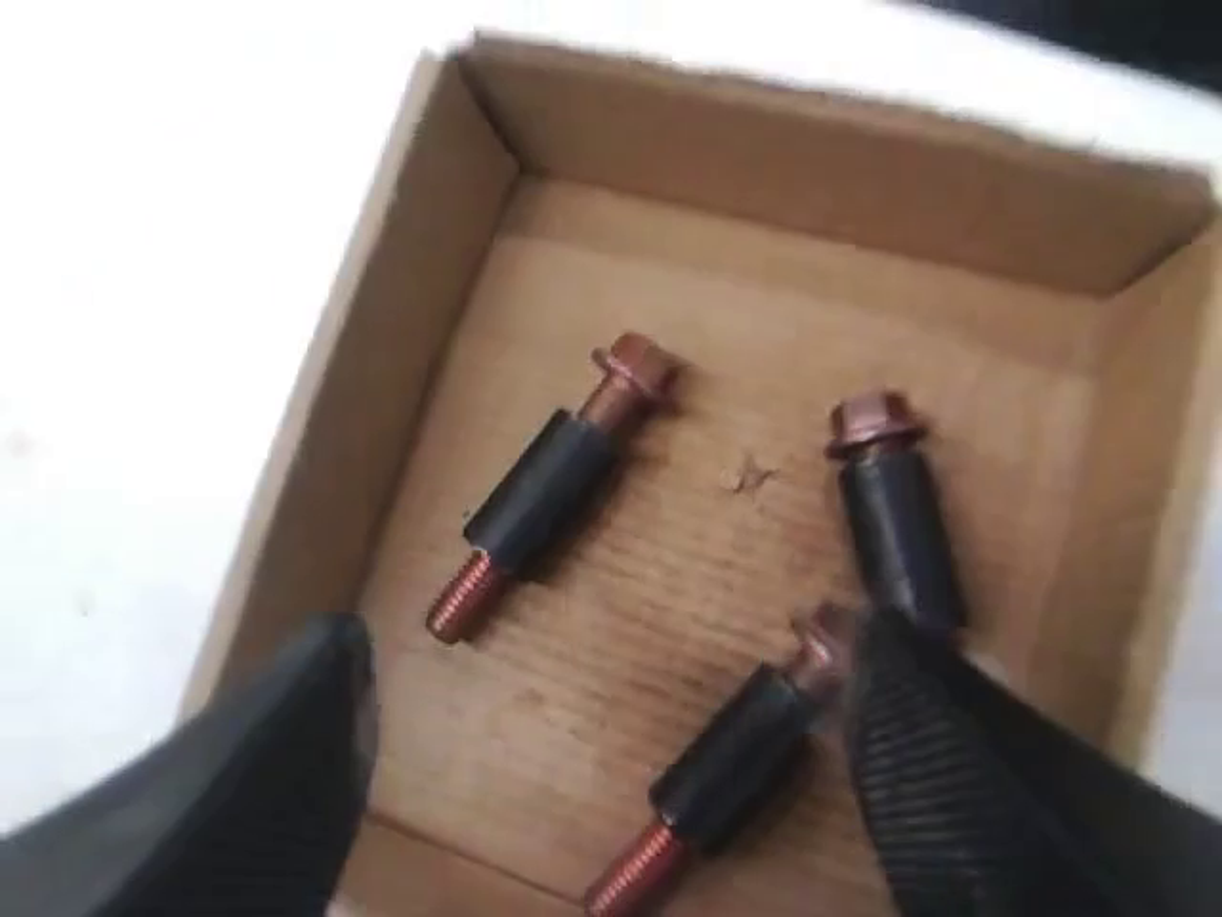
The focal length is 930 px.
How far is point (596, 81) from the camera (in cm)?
19.3
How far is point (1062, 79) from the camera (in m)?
0.218
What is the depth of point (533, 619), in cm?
21.3
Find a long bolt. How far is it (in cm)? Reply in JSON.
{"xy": [638, 371], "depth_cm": 20.8}
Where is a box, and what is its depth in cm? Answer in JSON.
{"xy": [816, 247], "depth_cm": 21.8}
